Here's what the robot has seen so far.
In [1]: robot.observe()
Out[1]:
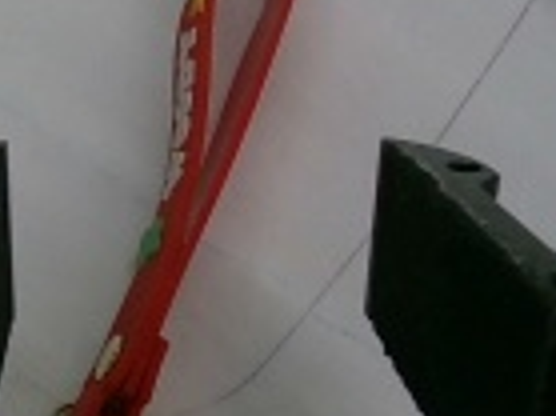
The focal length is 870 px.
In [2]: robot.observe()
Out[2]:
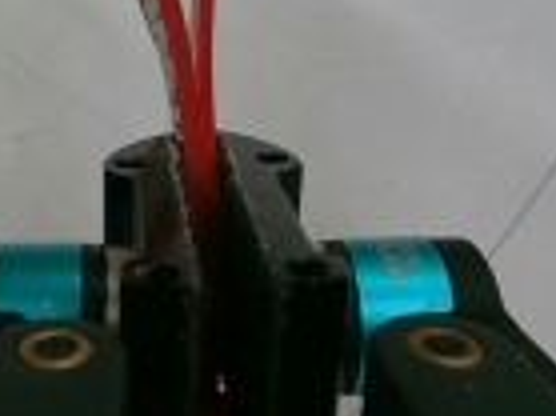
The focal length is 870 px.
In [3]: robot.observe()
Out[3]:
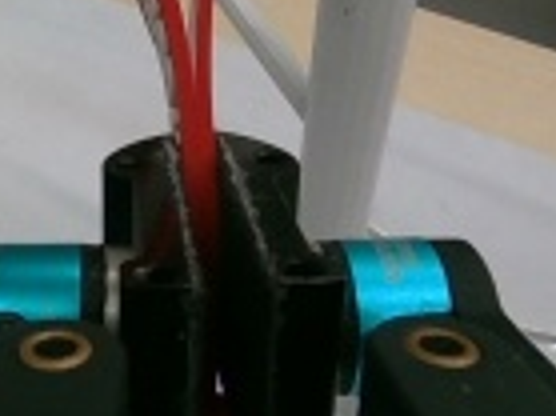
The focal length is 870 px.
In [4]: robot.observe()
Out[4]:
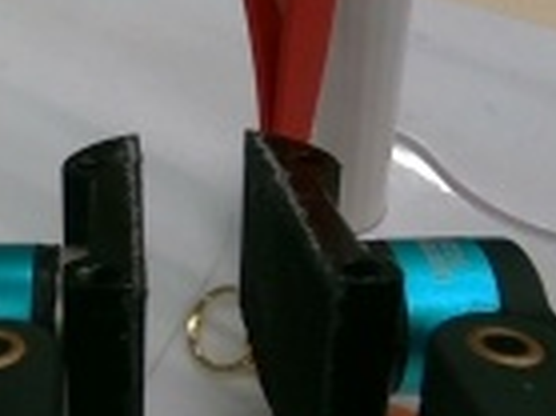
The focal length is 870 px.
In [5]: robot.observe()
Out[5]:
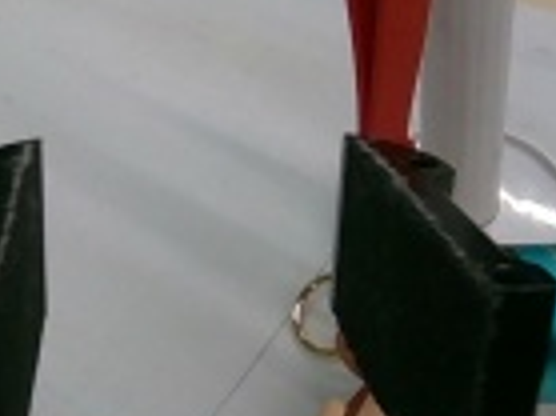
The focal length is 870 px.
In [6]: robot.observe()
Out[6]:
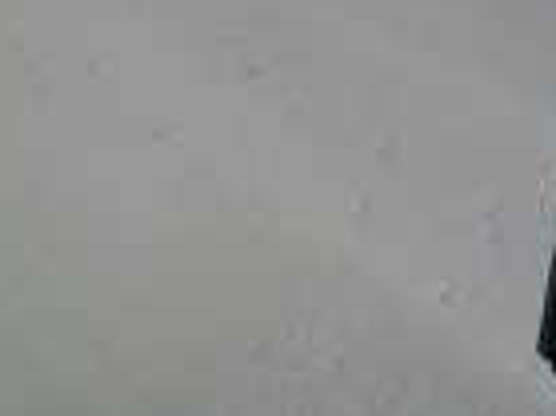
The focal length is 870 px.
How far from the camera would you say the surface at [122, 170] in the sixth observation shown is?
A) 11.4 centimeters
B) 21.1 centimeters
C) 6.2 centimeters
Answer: B) 21.1 centimeters
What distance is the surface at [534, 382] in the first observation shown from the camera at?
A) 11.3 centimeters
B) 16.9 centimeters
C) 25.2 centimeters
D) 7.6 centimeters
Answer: D) 7.6 centimeters
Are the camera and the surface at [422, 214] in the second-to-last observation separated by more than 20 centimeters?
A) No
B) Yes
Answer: A) No
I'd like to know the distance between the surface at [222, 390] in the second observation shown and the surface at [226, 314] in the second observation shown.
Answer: 0.9 centimeters.
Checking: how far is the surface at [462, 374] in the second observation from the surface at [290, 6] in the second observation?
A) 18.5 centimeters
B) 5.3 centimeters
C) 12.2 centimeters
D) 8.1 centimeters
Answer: C) 12.2 centimeters
